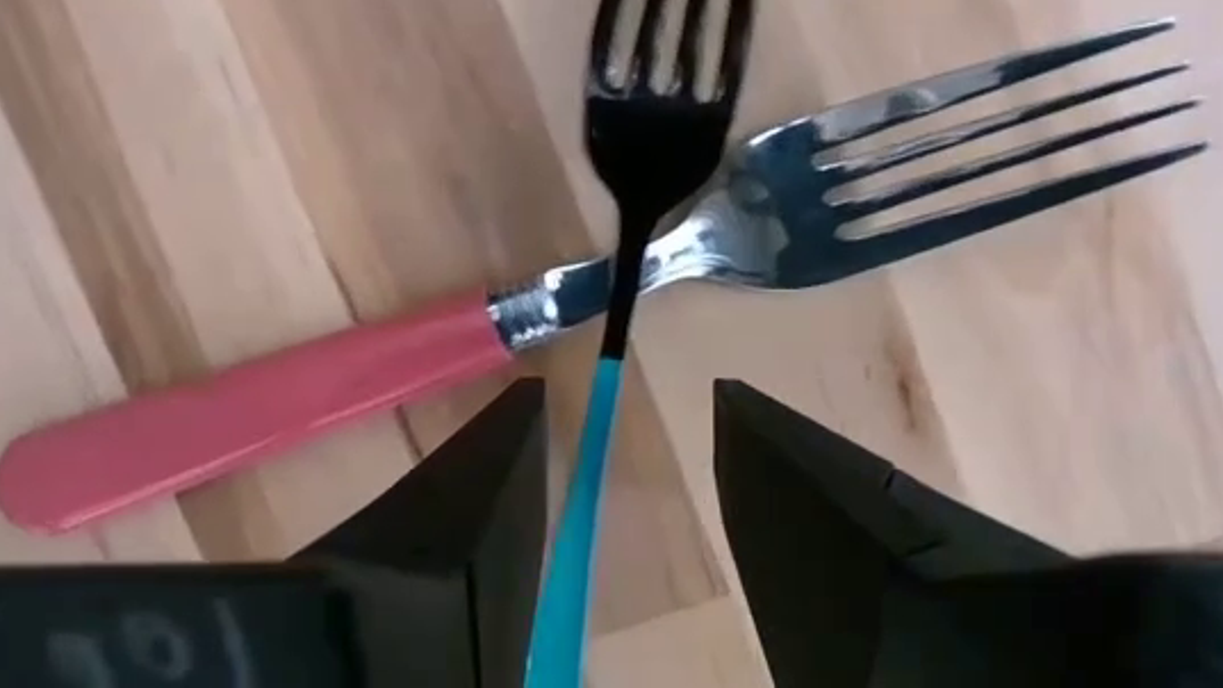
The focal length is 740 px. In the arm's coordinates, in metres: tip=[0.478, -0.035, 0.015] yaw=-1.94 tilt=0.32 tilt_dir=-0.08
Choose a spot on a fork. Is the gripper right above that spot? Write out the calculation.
Fork: pixel (654, 128)
Where the gripper would land: (639, 383)
Error right in the image ≈ 0.002 m
Error up in the image ≈ 0.043 m
Image right, in the arm's axes = (cos(yaw), sin(yaw)) = (cos(-1.94), sin(-1.94)) = (-0.361, -0.933)
Image up, in the arm's axes = (-sin(yaw), cos(yaw)) = (0.933, -0.361)
Move = error right × image right + error up × image up = 0.002 × (-0.361, -0.933) + 0.043 × (0.933, -0.361) = (0.039, -0.017) m
New position = tip + move = (0.478, -0.035) + (0.039, -0.017) = (0.517, -0.052) m
Length of the move = √(0.039² + (-0.017)²) = 0.043 m
Lined up (within 0.02 m)? 0.043 ≥ 0.02, so no
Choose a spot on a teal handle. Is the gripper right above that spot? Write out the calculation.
Teal handle: pixel (559, 634)
Where the gripper would land: (639, 383)
Error right in the image ≈ -0.013 m
Error up in the image ≈ -0.042 m
Image right, in the arm's axes = (cos(yaw), sin(yaw)) = (cos(-1.94), sin(-1.94)) = (-0.361, -0.933)
Image up, in the arm's axes = (-sin(yaw), cos(yaw)) = (0.933, -0.361)
Move = error right × image right + error up × image up = -0.013 × (-0.361, -0.933) + (-0.042) × (0.933, -0.361) = (-0.034, 0.027) m
New position = tip + move = (0.478, -0.035) + (-0.034, 0.027) = (0.444, -0.008) m
Length of the move = √((-0.034)² + 0.027²) = 0.043 m
Lined up (within 0.02 m)? 0.043 ≥ 0.02, so no
